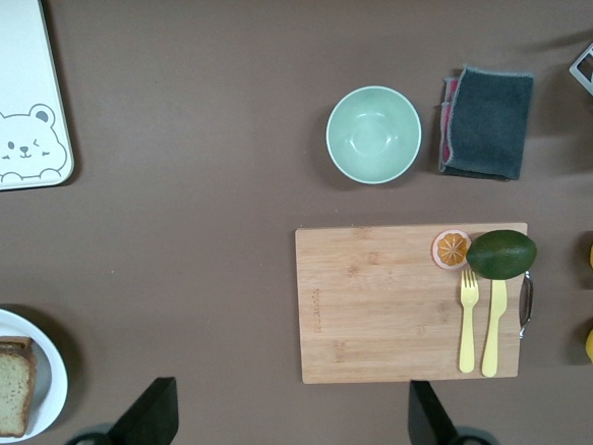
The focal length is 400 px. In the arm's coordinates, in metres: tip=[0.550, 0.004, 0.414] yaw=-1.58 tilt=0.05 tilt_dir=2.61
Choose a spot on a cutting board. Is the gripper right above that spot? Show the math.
Cutting board: pixel (387, 299)
Spot straight below the gripper: (319, 243)
Gap right in the image ≈ 0.098 m
Gap up in the image ≈ -0.085 m
Image right, in the arm's axes = (cos(yaw), sin(yaw)) = (cos(-1.58), sin(-1.58)) = (-0.009, -1.000)
Image up, in the arm's axes = (-sin(yaw), cos(yaw)) = (1.000, -0.009)
Move = gap right × image right + gap up × image up = 0.098 × (-0.009, -1.000) + (-0.085) × (1.000, -0.009) = (-0.086, -0.097) m
New position = tip + move = (0.550, 0.004) + (-0.086, -0.097) = (0.464, -0.093) m
Distance to move = √((-0.086)² + (-0.097)²) = 0.130 m
Lined up (within 0.02 m)? 0.130 ≥ 0.02, so no
